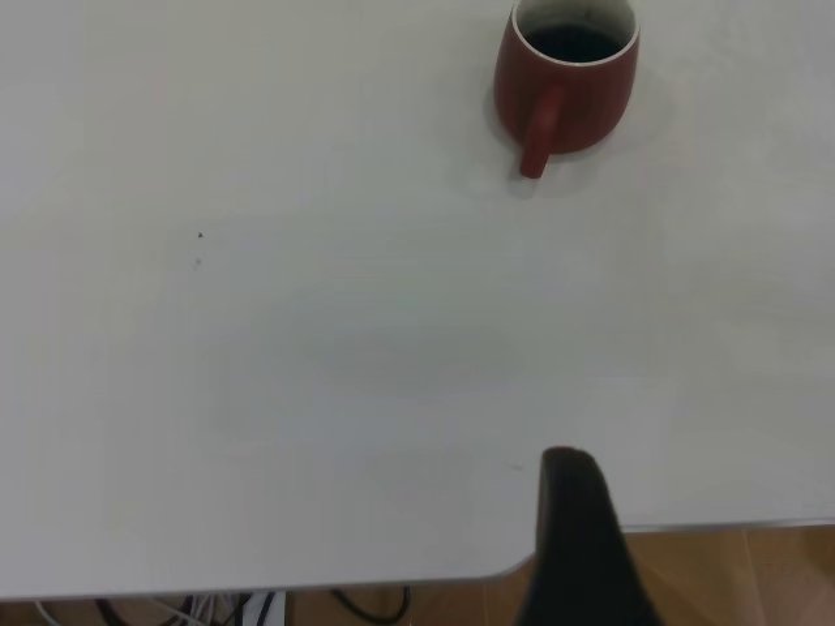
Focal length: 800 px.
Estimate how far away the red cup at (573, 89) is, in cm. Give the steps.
Actual size ≈ 9.2 cm
Edge pixels: (495, 89), (630, 89)
Size in pixels = 630 − 495 = 135 px
Depth = focal length × actual size ÷ size in pixels = 800 × 9.2 ÷ 135 = 54.5 cm
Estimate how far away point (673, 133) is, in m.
0.58
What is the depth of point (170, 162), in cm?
57.6
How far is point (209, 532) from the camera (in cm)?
46.8
